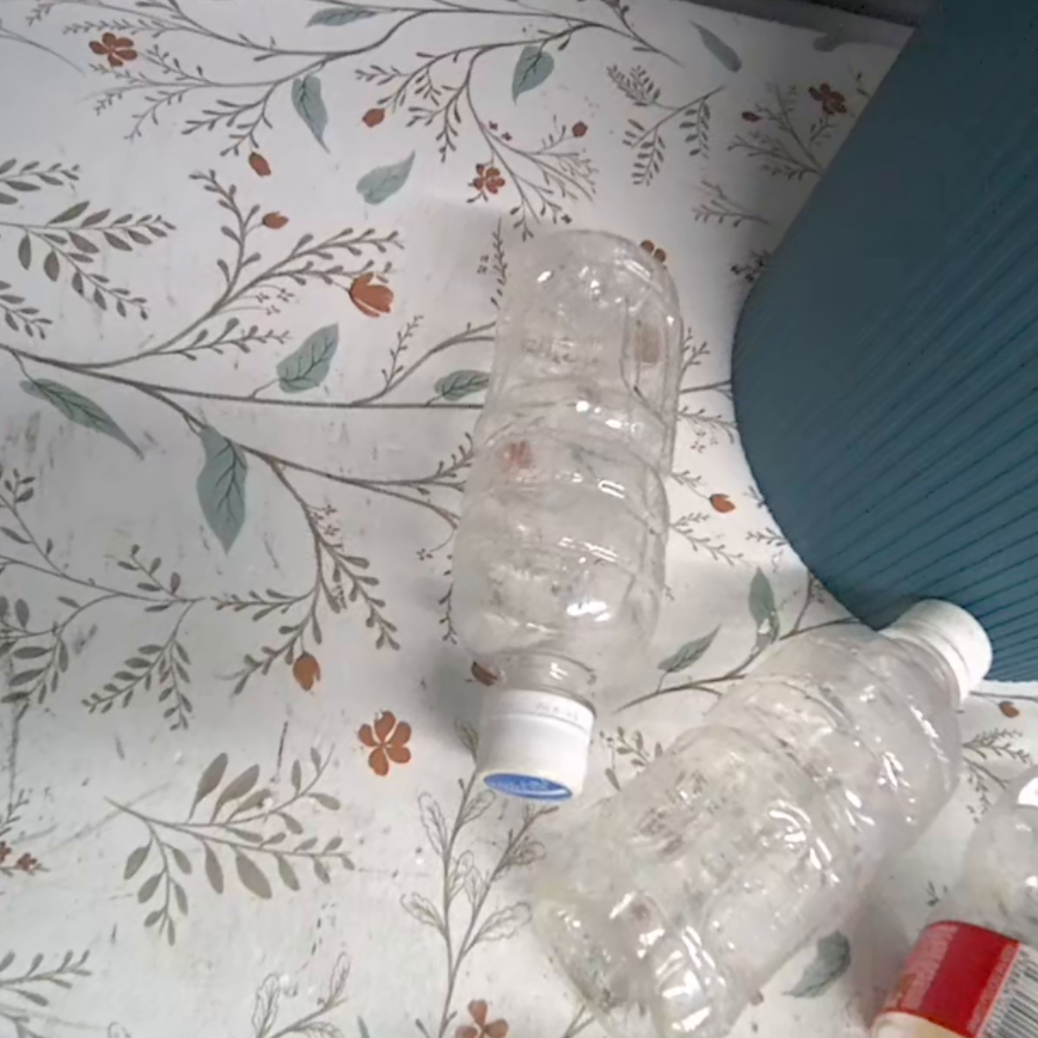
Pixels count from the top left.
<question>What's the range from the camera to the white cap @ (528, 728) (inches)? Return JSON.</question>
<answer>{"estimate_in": 9.9}</answer>
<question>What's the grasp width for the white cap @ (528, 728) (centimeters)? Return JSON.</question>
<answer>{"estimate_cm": 3.0}</answer>
